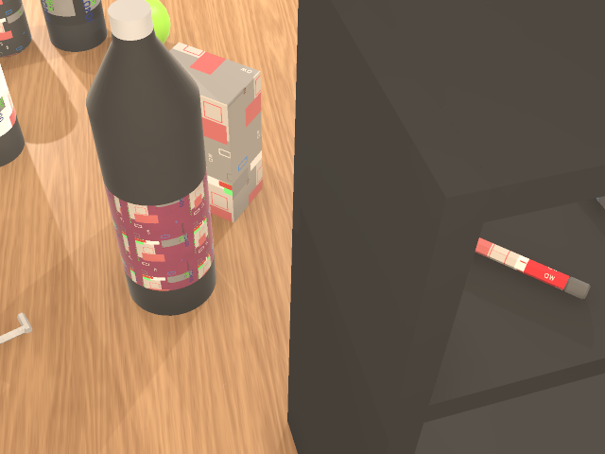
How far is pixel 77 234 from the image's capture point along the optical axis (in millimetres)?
819

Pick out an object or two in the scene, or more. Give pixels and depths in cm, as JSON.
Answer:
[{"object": "bottle", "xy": [153, 165], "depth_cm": 60.5}]

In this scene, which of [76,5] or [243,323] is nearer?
[243,323]

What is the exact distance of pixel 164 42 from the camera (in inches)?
40.32

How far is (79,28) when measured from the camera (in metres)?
1.01

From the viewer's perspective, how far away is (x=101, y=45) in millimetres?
1041

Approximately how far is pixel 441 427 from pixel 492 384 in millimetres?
151

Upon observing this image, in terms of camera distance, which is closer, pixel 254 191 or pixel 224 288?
pixel 224 288

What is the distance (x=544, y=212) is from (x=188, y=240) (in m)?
0.34

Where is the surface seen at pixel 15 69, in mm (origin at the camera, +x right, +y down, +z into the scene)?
(-370, -203, 1002)

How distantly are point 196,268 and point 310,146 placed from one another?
0.34m

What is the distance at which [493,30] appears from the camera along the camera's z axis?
0.31m

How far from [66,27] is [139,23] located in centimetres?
50.9

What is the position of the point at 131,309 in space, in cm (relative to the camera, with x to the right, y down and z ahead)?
(-16.6, 8.0, 75.7)

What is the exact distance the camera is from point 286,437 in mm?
672

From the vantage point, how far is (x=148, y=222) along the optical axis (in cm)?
65.3

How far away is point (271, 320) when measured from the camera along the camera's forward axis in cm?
75.3

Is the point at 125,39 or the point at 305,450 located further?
the point at 305,450
